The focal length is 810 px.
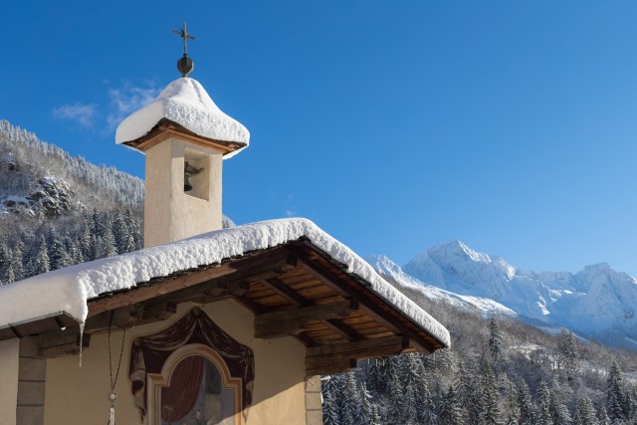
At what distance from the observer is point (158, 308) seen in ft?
24.8

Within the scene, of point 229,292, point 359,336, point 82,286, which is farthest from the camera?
point 359,336

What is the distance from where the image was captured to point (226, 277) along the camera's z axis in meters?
7.93

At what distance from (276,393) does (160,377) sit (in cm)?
170

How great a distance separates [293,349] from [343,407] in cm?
6568

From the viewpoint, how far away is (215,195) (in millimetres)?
10703

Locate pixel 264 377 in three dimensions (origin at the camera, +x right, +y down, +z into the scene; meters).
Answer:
(-0.63, 1.92, 9.46)

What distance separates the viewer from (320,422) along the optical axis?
32.6 ft

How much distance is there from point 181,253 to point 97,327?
1.16 meters

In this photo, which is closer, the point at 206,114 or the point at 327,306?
the point at 327,306

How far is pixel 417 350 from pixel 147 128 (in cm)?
439

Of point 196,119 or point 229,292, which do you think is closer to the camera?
point 229,292

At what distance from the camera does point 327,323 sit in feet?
31.2

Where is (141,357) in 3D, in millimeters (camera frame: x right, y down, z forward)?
(-1792, 1474, 8250)

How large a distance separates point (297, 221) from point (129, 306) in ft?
5.60

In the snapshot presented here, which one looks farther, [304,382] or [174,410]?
[304,382]

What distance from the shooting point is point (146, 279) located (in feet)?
20.8

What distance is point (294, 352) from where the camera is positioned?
9906mm

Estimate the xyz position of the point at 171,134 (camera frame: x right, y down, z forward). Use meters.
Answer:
(-1.86, -0.99, 10.33)

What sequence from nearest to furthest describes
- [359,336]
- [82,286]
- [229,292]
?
[82,286] < [229,292] < [359,336]

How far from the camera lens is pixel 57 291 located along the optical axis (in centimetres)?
582

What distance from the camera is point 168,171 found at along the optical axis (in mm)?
10273

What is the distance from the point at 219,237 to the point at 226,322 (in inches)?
95.6
